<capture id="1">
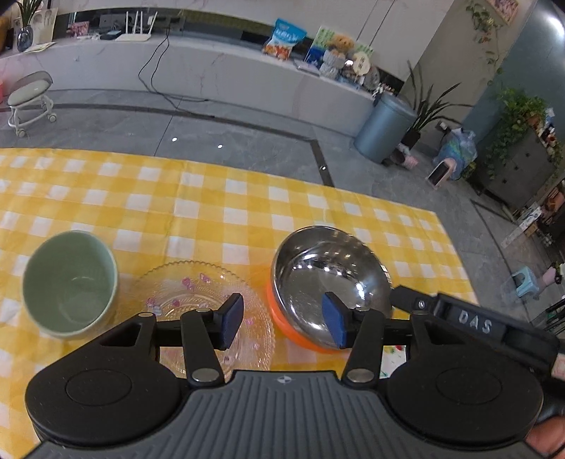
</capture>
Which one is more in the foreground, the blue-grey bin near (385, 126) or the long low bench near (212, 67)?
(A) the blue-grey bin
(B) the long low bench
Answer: (B)
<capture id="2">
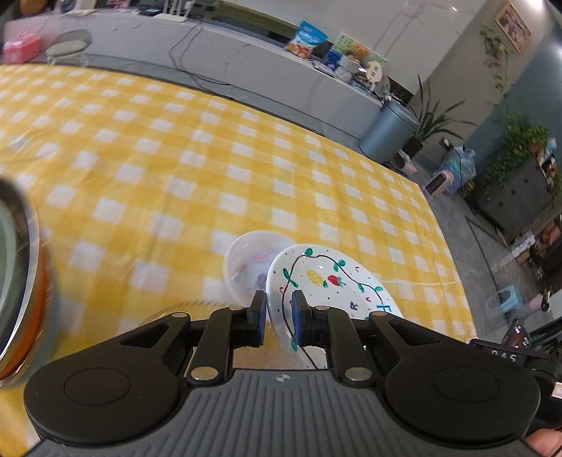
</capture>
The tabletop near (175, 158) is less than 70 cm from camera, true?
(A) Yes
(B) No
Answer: (A)
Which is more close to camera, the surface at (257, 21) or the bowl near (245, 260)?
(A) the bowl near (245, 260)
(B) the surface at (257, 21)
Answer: (A)
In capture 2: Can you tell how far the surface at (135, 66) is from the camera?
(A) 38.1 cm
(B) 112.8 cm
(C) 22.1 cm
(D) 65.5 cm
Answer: (B)
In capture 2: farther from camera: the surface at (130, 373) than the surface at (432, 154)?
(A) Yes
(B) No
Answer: (B)
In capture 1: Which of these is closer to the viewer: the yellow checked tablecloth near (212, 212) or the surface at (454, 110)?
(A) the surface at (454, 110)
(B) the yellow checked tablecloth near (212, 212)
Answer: (B)
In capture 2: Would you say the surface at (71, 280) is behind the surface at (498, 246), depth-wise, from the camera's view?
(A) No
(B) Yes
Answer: (A)
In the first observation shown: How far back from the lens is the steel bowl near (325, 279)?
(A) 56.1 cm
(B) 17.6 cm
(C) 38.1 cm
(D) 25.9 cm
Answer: (D)
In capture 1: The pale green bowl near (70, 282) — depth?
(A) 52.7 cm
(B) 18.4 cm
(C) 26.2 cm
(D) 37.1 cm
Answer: (B)
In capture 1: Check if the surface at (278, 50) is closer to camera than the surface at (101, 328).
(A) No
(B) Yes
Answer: (A)
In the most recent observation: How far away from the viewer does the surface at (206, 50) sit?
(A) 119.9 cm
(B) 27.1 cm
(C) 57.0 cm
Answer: (A)
